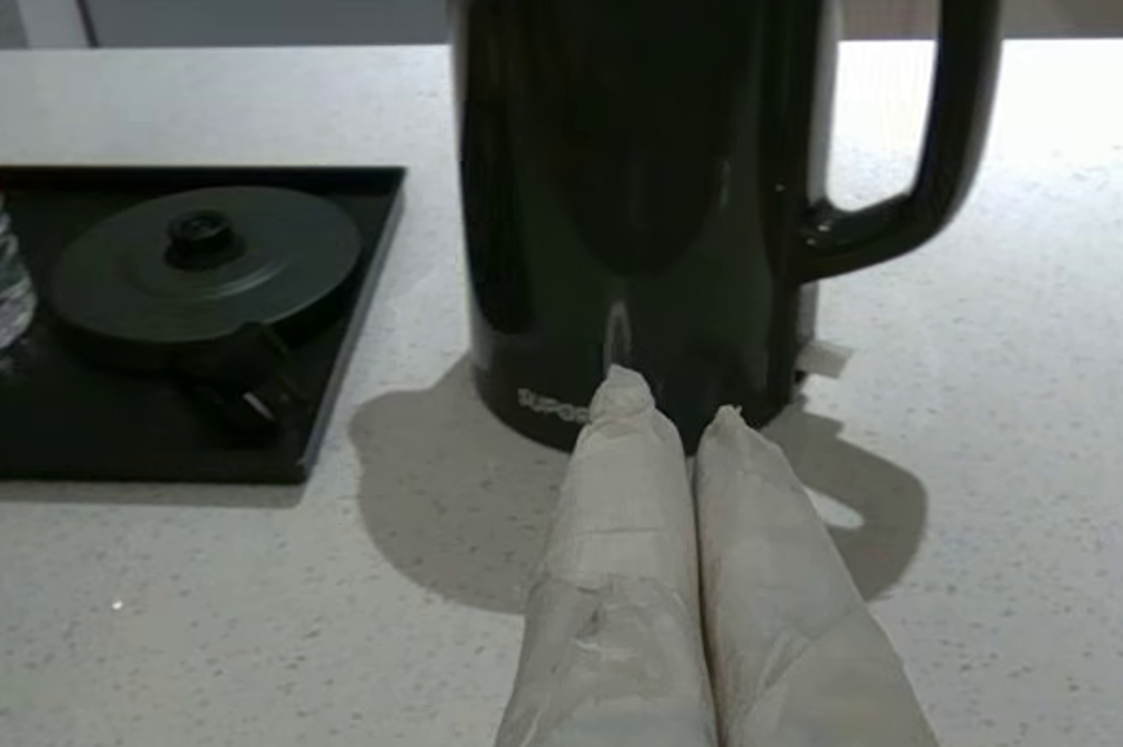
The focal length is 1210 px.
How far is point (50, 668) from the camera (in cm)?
39.4
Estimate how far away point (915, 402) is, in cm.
48.9
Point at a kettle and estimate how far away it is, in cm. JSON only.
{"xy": [634, 143], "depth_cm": 38.6}
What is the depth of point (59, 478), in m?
0.465
